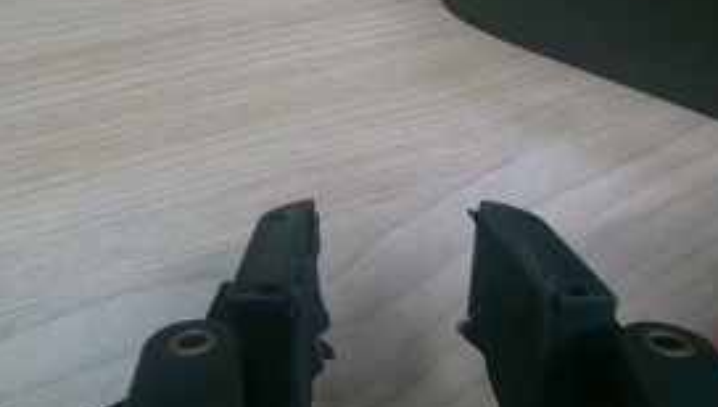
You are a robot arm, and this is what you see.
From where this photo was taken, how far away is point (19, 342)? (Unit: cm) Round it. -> 11cm.
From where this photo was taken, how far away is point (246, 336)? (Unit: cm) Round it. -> 7cm.
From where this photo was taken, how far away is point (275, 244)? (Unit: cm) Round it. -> 9cm.
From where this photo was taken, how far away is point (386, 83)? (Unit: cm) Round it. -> 16cm.
